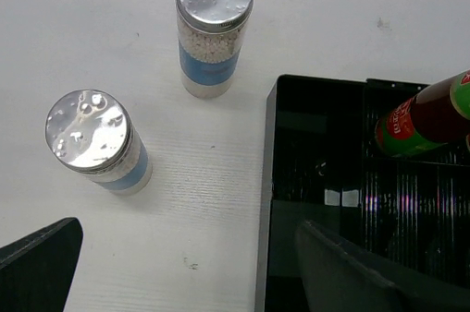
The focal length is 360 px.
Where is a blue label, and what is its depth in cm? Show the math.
Location: (204, 73)
Edges: (181, 62), (233, 70)
Span in pixels = √((233 − 181)² + (70 − 62)²) = 53 px
Real span ≈ 5.1 cm
Distance from the camera = focal length × real span ÷ span in pixels = 360 × 5.1 ÷ 53 = 34.6 cm
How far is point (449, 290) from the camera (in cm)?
7.7
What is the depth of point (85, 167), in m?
0.241
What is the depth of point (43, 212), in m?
0.382
